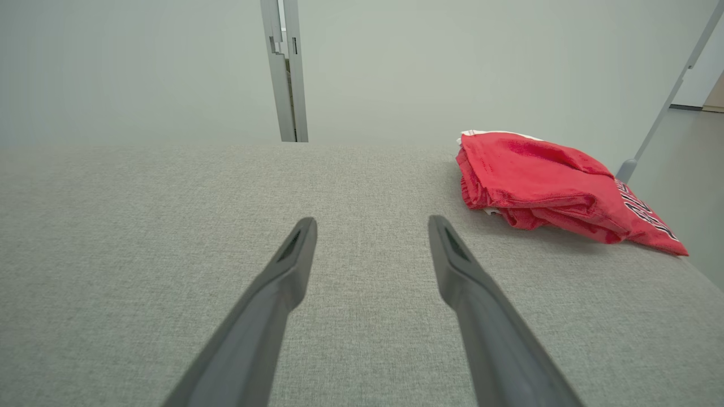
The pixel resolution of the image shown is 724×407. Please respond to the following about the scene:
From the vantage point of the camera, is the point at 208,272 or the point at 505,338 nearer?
the point at 505,338

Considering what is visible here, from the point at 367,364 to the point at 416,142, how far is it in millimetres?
685

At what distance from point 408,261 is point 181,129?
2.628 ft

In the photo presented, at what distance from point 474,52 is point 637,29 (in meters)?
0.388

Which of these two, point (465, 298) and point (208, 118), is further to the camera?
point (208, 118)

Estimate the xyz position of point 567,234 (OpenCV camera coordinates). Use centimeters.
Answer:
(21.4, 3.3, 28.7)

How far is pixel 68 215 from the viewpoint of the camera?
0.278 m

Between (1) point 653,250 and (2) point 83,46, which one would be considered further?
(2) point 83,46

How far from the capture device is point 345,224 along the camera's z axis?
0.279 metres

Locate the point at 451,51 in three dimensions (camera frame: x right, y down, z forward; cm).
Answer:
(21.5, -36.0, 66.1)

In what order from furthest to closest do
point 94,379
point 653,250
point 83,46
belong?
point 83,46 → point 653,250 → point 94,379

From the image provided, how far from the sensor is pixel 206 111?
744 millimetres

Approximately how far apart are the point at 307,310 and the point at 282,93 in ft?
2.136

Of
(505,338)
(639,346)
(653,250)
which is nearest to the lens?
(505,338)

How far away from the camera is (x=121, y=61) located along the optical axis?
2.220 ft

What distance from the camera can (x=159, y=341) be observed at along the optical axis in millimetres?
182

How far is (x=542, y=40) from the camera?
64.4cm

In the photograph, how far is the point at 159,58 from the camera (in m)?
0.673

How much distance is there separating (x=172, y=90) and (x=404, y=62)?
1.971ft

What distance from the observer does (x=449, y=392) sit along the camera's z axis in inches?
6.64

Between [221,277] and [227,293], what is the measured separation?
0.018m

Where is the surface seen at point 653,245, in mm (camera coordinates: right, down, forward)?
(304, 44, 277)

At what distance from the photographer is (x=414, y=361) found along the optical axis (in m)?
0.181
